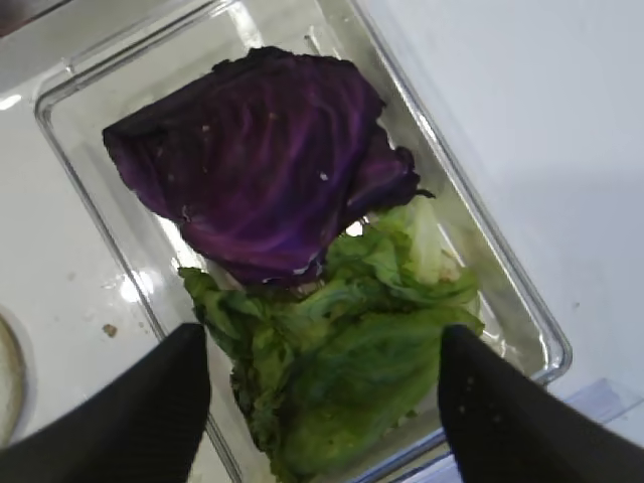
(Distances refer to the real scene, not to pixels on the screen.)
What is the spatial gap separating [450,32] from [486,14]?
0.02 meters

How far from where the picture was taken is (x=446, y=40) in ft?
0.81

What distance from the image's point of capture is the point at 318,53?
0.24m

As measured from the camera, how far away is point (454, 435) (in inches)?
4.24

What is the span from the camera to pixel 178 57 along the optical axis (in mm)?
246

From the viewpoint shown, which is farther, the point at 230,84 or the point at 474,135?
the point at 474,135

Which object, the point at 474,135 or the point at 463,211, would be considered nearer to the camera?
the point at 463,211

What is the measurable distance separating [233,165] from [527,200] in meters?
0.14

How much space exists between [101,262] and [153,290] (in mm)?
29

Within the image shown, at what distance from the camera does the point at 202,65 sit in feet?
0.80

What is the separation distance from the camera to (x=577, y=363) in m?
0.24

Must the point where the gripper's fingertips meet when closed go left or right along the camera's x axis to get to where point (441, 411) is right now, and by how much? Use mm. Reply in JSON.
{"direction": "right", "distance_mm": 28}

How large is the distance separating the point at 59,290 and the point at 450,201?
189mm

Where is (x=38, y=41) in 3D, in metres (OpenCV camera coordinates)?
(-0.141, -0.091, 0.244)

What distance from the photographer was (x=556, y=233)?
0.789 ft

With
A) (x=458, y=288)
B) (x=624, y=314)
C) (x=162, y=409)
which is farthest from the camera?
(x=624, y=314)

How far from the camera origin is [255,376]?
0.21 m

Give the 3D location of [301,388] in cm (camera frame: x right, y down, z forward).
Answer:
(-1.0, 6.6, 20.1)

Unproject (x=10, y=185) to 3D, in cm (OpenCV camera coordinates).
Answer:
(-15.3, -2.0, 24.2)

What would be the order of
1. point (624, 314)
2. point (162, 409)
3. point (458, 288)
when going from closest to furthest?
point (162, 409) → point (458, 288) → point (624, 314)

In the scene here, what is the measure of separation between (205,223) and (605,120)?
0.20 m

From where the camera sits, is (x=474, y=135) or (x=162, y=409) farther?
(x=474, y=135)

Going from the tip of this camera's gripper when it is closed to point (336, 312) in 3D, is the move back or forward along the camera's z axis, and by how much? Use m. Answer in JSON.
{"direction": "forward", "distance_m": 0.083}

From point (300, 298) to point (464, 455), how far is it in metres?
0.12

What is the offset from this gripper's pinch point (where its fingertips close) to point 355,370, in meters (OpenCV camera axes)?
(0.013, 0.025, 0.078)

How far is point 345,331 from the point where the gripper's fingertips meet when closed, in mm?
80

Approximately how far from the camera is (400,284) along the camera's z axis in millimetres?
208
